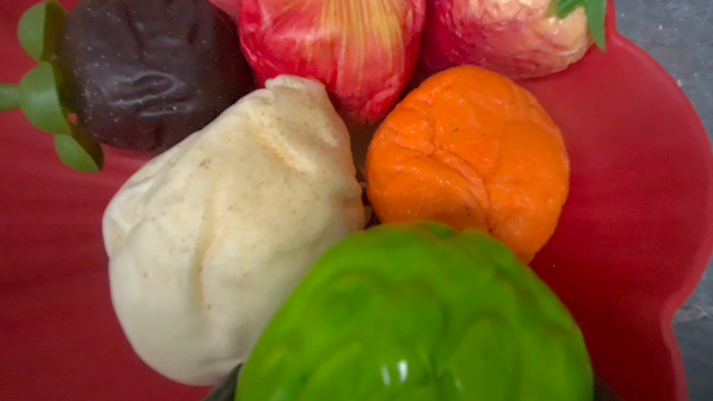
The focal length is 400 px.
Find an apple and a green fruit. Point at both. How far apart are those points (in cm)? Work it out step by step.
Apple: pixel (330, 5), depth ≈ 11.6 cm
Green fruit: pixel (414, 354), depth ≈ 6.4 cm
Gap across the image ≈ 7.4 cm
Depth gap = 11.6 − 6.4 = 5.2 cm
Total distance = √(gap across the image² + depth gap²) = √(7.4² + 5.2²) = 9.0 cm
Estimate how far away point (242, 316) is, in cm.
9.7
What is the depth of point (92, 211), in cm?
14.6
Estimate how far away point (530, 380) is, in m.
0.068
